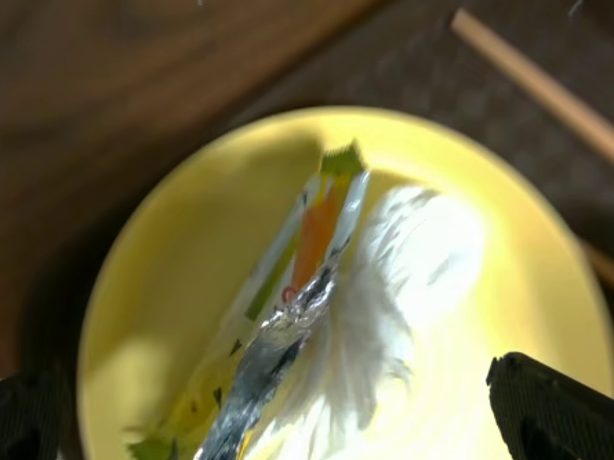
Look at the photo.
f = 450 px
> Sighting down the gripper, is the snack wrapper at (199, 435) within 21 mm of that line?
No.
> Suppose you drive the end effector forward by 130 mm. Would you still come up short of the plate at (199, 230)?
No.
> What's the along-axis gap between the gripper tips and the snack wrapper at (199, 435)? A rough figure will do. Reply in plain English.
The forward offset of the snack wrapper at (199, 435) from the gripper's fingertips along the approach axis is 19 mm.
> The gripper needs to line up with the plate at (199, 230); what side-to-side move does that take? A rough figure will do. Reply in plain English.
For the fingers to line up with the plate at (199, 230), the hand should shift 28 mm left.
